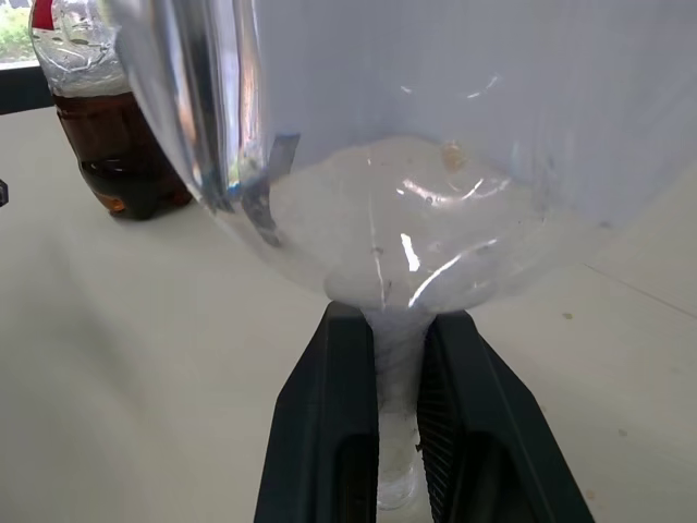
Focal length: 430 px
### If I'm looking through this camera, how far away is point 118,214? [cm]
The camera is 27.5 centimeters from point 118,214.

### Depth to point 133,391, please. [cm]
Estimated at 16.2 centimeters.

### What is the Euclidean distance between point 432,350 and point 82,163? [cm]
26.8 centimeters or so.

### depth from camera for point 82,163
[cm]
Somewhere near 26.2 centimeters.

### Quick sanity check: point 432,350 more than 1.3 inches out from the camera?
Yes.

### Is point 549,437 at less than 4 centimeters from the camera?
No.

